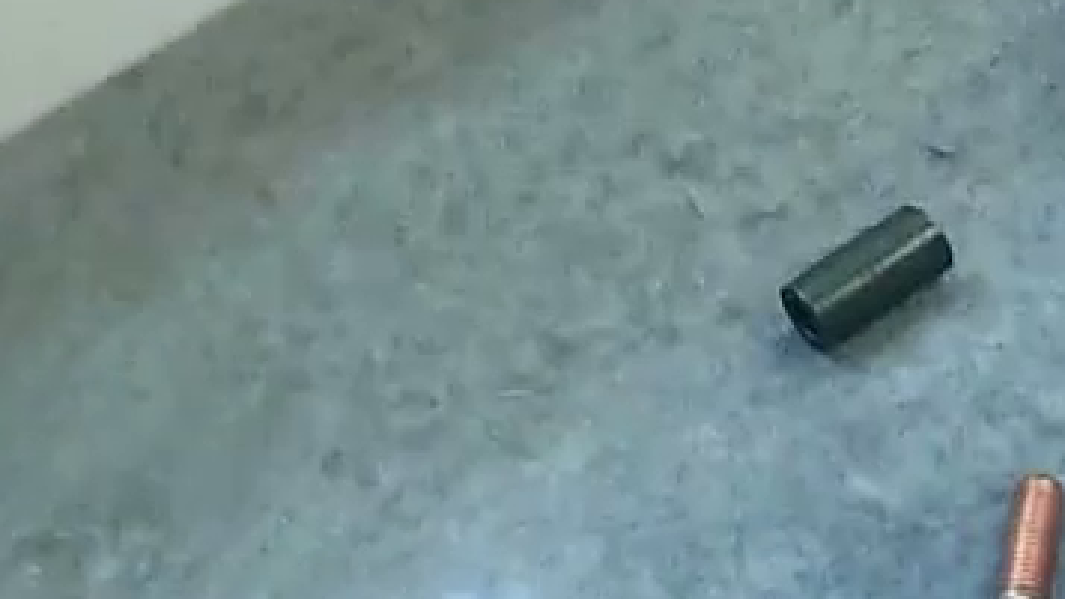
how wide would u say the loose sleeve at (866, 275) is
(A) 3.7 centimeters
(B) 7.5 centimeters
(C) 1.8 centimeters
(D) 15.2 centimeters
C
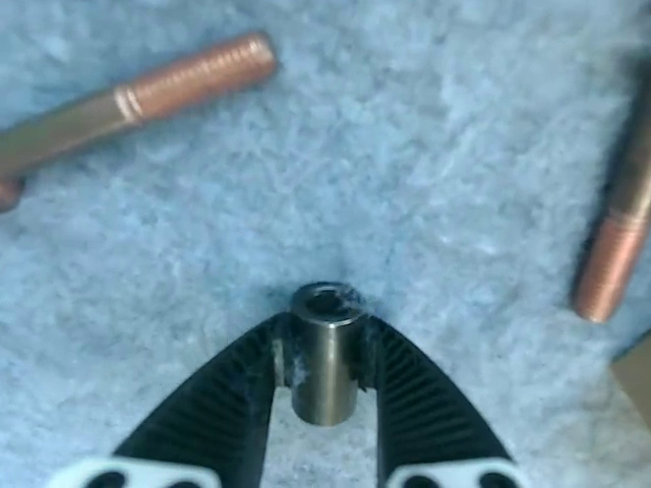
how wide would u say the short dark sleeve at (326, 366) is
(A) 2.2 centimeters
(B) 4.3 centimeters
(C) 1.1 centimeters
A
